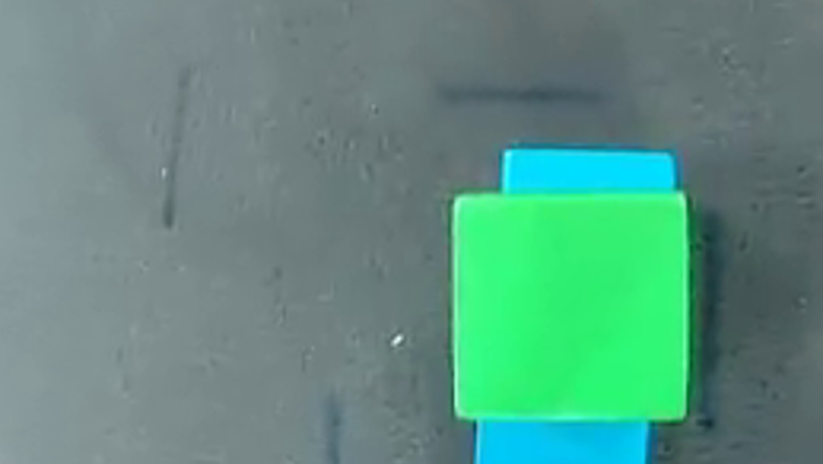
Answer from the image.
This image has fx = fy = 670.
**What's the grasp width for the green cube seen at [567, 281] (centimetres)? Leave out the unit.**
3.0

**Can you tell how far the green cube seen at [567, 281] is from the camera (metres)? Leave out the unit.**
0.084

